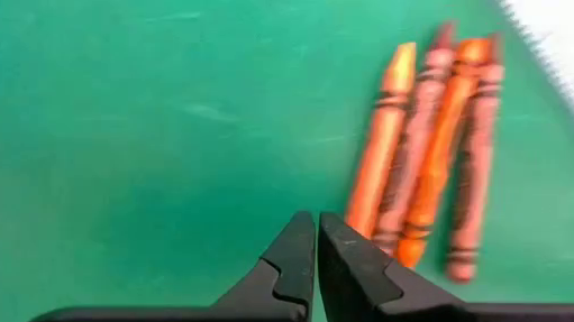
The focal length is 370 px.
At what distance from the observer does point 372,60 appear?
0.135 metres

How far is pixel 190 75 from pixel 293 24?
0.135 ft

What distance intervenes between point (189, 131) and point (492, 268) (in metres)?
0.126

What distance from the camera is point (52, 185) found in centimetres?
12.6

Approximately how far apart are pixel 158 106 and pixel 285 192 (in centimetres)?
5.4

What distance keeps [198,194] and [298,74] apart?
0.056 meters

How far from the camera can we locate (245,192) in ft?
0.432

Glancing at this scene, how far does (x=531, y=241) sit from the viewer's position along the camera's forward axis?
0.462ft

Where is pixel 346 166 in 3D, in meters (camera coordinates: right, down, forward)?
(0.022, 0.002, 0.135)

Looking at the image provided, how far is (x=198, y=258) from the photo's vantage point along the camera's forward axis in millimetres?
131

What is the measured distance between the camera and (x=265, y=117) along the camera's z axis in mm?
132

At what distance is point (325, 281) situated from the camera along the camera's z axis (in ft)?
0.307

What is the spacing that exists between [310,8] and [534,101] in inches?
3.65

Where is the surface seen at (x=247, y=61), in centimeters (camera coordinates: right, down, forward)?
(-1.4, -3.6, 13.1)

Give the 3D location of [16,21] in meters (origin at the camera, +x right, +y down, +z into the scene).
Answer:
(-0.093, -0.048, 0.125)

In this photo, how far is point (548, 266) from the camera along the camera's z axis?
0.464 feet

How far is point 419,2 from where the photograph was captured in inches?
5.34

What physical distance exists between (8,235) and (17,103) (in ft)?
0.150
